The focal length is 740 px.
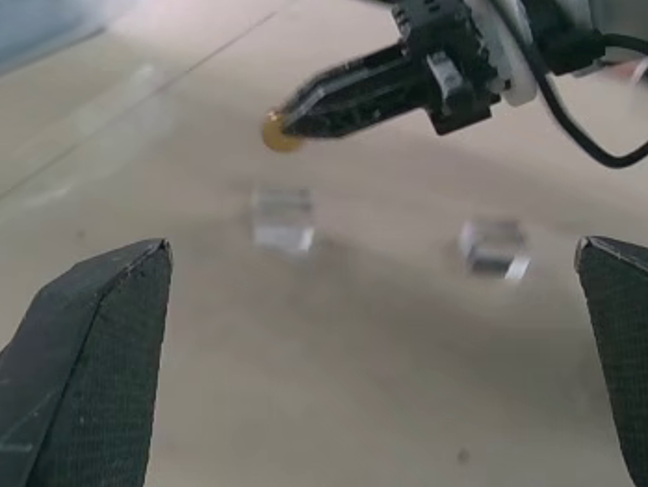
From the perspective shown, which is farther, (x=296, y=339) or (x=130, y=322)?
(x=296, y=339)

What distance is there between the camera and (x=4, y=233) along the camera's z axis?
0.33 m

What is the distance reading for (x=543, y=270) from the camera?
0.39 m

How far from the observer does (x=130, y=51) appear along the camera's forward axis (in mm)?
526

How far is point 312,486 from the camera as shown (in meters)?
0.26

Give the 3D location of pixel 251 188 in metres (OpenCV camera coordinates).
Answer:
(-0.042, -0.031, 0.405)

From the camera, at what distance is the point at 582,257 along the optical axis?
10.7cm

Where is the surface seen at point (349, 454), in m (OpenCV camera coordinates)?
(0.008, 0.077, 0.270)

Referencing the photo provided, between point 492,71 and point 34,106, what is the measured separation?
274 mm

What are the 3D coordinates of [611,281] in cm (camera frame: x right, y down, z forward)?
(3.7, 0.5, 9.6)

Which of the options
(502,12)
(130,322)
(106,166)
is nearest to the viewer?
(130,322)

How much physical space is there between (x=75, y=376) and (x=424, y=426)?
9.41 inches

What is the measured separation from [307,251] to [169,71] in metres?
0.21

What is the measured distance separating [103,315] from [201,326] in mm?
239

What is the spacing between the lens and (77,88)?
0.47 meters

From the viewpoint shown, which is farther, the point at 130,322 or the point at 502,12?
the point at 502,12

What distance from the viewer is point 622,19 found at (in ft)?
1.06

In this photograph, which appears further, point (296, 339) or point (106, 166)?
point (106, 166)

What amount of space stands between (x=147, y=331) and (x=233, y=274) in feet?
0.82

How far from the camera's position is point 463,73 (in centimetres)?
32.0

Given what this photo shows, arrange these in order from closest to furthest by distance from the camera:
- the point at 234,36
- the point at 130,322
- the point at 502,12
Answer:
1. the point at 130,322
2. the point at 502,12
3. the point at 234,36

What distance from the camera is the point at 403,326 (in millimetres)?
336
